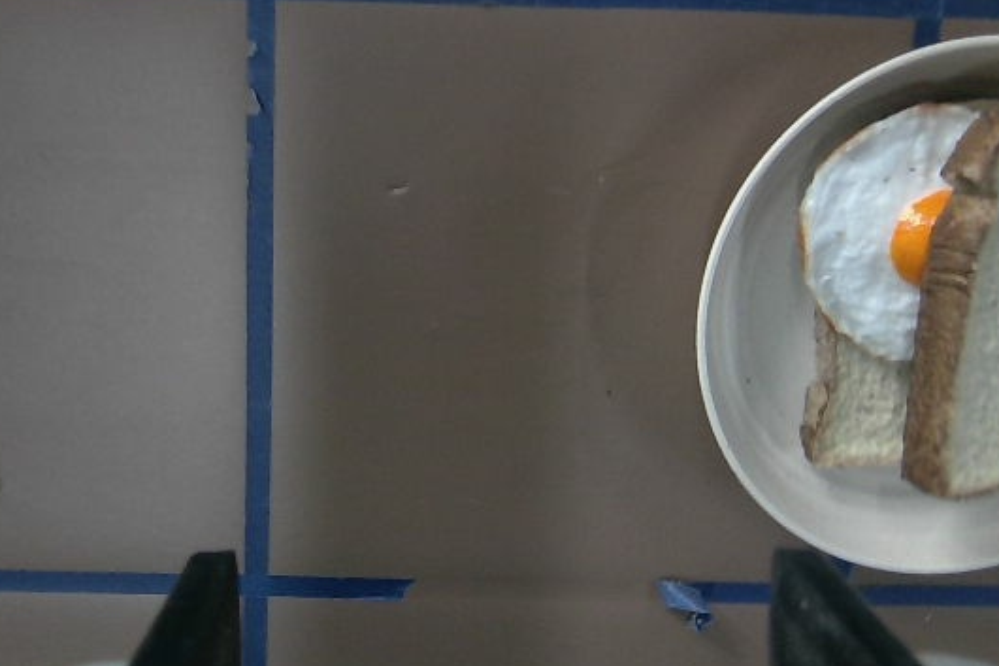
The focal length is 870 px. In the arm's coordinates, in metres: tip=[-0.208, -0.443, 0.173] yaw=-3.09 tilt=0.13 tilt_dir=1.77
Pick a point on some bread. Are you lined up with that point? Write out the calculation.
Bread: pixel (966, 410)
Going straight down, the gripper lands at: (452, 300)
Offset right in the image ≈ 0.174 m
Offset up in the image ≈ -0.030 m
Image right, in the arm's axes = (cos(yaw), sin(yaw)) = (cos(-3.09), sin(-3.09)) = (-0.999, -0.052)
Image up, in the arm's axes = (-sin(yaw), cos(yaw)) = (0.052, -0.999)
Move = offset right × image right + offset up × image up = 0.174 × (-0.999, -0.052) + (-0.030) × (0.052, -0.999) = (-0.175, 0.021) m
Goal = tip + move = (-0.208, -0.443) + (-0.175, 0.021) = (-0.383, -0.422) m
Distance to move = √((-0.175)² + 0.021²) = 0.176 m
Lined up (within 0.02 m)? 0.176 ≥ 0.02, so no
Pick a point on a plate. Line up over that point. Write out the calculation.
Plate: pixel (866, 517)
Going straight down, the gripper lands at: (452, 300)
Offset right in the image ≈ 0.163 m
Offset up in the image ≈ -0.090 m
Image right, in the arm's axes = (cos(yaw), sin(yaw)) = (cos(-3.09), sin(-3.09)) = (-0.999, -0.052)
Image up, in the arm's axes = (-sin(yaw), cos(yaw)) = (0.052, -0.999)
Move = offset right × image right + offset up × image up = 0.163 × (-0.999, -0.052) + (-0.090) × (0.052, -0.999) = (-0.168, 0.081) m
Goal = tip + move = (-0.208, -0.443) + (-0.168, 0.081) = (-0.376, -0.362) m
Distance to move = √((-0.168)² + 0.081²) = 0.187 m
Lined up before moving (within 0.02 m)? 0.187 ≥ 0.02, so no
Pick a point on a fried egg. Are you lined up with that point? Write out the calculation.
Fried egg: pixel (873, 199)
Going straight down, the gripper lands at: (452, 300)
Offset right in the image ≈ 0.145 m
Offset up in the image ≈ 0.041 m
Image right, in the arm's axes = (cos(yaw), sin(yaw)) = (cos(-3.09), sin(-3.09)) = (-0.999, -0.052)
Image up, in the arm's axes = (-sin(yaw), cos(yaw)) = (0.052, -0.999)
Move = offset right × image right + offset up × image up = 0.145 × (-0.999, -0.052) + 0.041 × (0.052, -0.999) = (-0.143, -0.048) m
Goal = tip + move = (-0.208, -0.443) + (-0.143, -0.048) = (-0.351, -0.491) m
Distance to move = √((-0.143)² + (-0.048)²) = 0.151 m
Lined up (within 0.02 m)? 0.151 ≥ 0.02, so no
